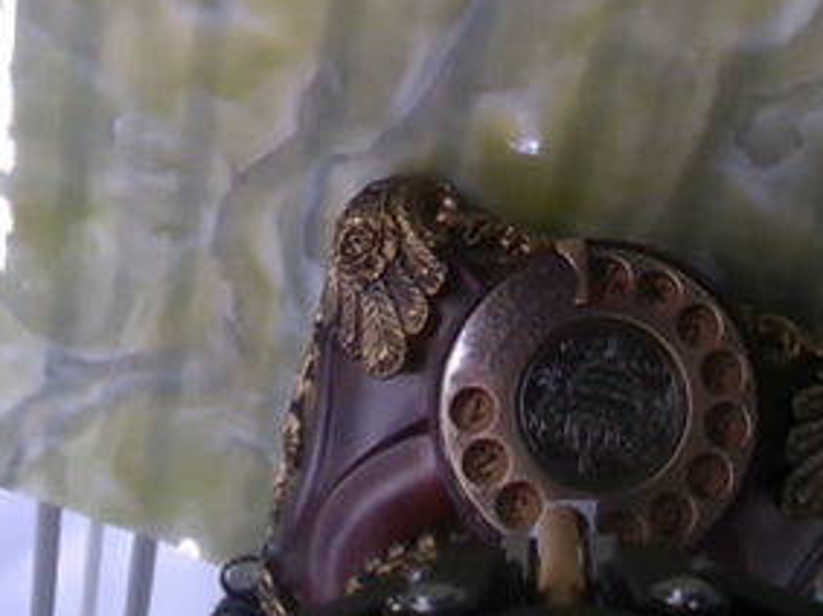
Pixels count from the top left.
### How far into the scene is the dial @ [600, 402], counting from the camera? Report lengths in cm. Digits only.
33.9

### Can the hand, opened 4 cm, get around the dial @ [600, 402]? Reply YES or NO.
NO

